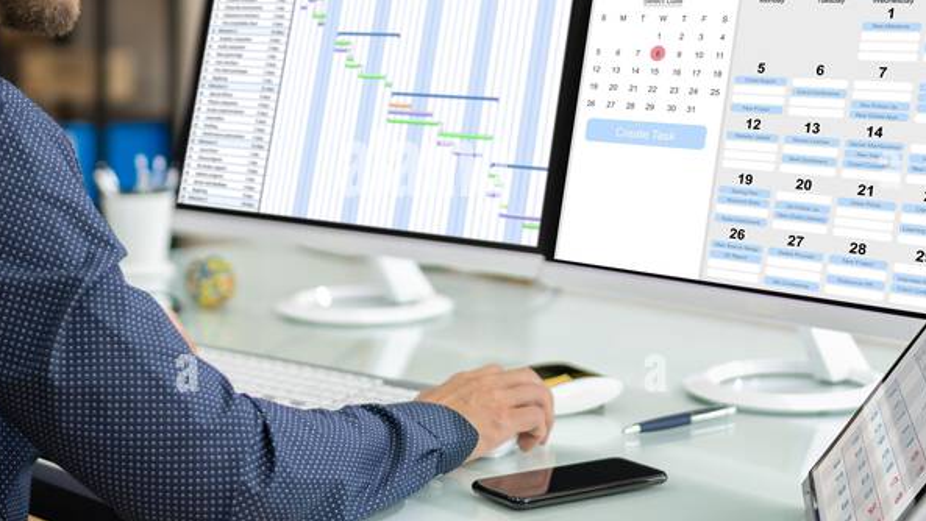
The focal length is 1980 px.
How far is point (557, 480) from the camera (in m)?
1.714
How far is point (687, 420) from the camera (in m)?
1.943
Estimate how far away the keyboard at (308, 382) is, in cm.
207.0
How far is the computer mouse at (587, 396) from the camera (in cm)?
199.5
